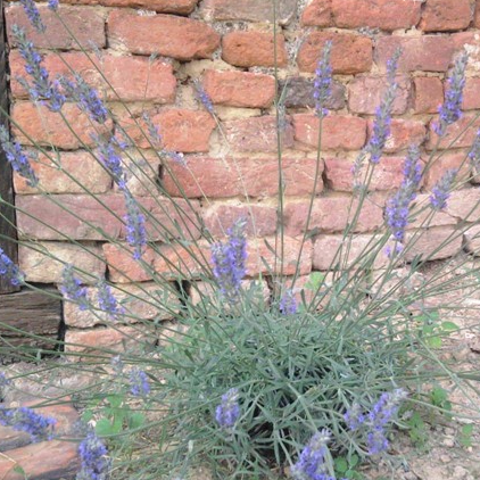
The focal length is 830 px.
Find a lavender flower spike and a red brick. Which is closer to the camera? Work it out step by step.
Lavender flower spike: pixel (452, 96), depth ≈ 86.3 cm
Red brick: pixel (98, 216), depth ≈ 117.4 cm
Compare the depths: 86.3 < 117.4
Answer: lavender flower spike
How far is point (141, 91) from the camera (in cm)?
115.2
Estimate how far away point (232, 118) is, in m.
1.202
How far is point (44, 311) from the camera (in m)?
1.219
